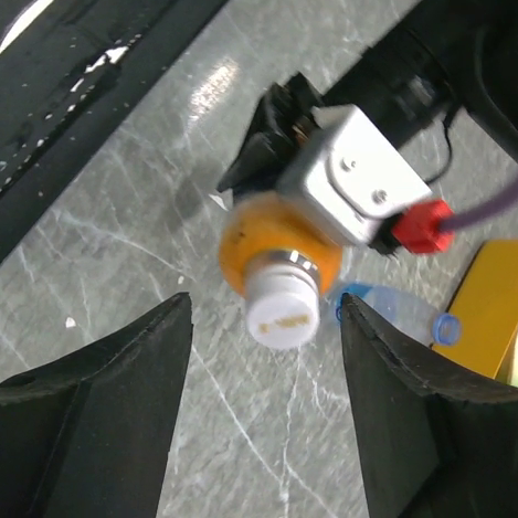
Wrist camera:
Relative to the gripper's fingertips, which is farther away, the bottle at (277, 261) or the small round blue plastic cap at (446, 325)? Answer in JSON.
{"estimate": "small round blue plastic cap"}
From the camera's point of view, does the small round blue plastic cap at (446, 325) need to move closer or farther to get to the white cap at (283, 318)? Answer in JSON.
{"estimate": "closer"}
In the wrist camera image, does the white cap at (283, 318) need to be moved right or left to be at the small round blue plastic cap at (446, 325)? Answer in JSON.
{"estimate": "right"}
